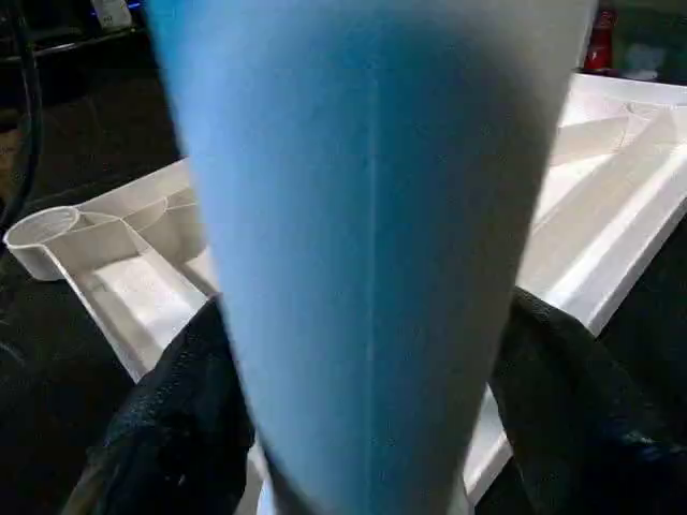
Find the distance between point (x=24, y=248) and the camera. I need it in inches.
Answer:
13.3 inches, roughly.
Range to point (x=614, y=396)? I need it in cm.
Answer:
That's 6.4 centimeters.
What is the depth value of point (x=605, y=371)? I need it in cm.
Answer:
Estimated at 6.8 centimeters.
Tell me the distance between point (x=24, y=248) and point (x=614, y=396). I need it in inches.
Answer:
That's roughly 15.9 inches.
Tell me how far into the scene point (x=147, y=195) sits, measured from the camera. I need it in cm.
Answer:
About 37.6 centimeters from the camera.
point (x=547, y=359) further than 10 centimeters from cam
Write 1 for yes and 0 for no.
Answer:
0
